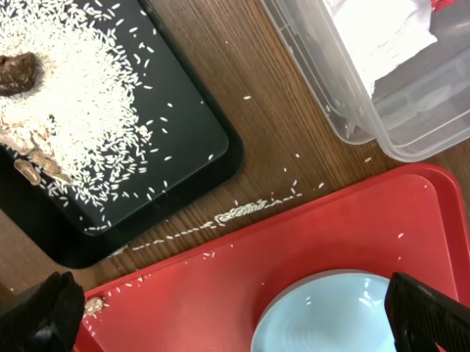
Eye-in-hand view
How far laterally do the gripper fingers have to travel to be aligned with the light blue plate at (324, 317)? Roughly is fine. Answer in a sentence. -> The arm's lateral step to align the jaws with the light blue plate is 0.10 metres to the right.
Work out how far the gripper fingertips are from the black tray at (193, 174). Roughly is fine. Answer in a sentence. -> The straight-line distance between the gripper tips and the black tray is 0.19 metres.
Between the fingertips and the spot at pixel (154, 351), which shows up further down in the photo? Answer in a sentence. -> The spot at pixel (154, 351) is further down in the photo.
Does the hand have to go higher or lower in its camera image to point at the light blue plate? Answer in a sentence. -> For the fingers to point right at the light blue plate, the wrist-cam view says move down.
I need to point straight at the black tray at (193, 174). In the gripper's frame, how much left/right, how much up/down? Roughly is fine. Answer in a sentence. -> In the tool frame, pointing the fingers straight at the black tray at (193, 174) calls for a shift of 0.04 metres to the left and 0.05 metres down.
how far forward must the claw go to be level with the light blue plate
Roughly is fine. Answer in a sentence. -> Moving straight along its axis, the tool tip reaches the level of the light blue plate after 0.17 metres.
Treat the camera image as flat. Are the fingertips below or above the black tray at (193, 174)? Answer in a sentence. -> The fingertips appear below the black tray at (193, 174) in the camera image.
